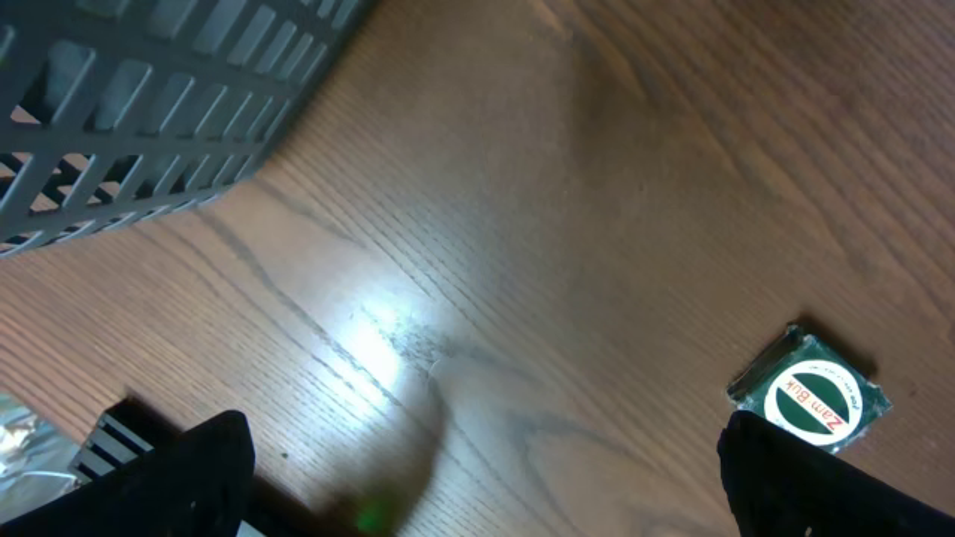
the grey slatted basket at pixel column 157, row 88 height off gripper centerline, wrist view: up 5.5 cm
L/R of the grey slatted basket w.r.t. gripper: left
gripper tip distance to the green pack: 28.0 cm
